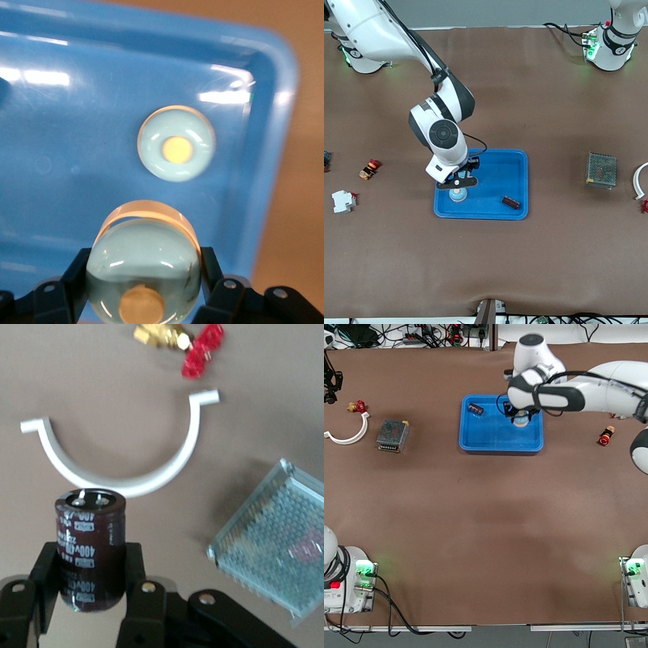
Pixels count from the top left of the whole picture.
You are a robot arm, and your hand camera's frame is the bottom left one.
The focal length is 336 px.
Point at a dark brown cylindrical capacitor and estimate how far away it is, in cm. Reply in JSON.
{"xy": [91, 546], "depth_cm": 13.4}
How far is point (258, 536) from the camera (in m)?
0.318
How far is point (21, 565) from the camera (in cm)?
42.7
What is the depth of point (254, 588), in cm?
33.7
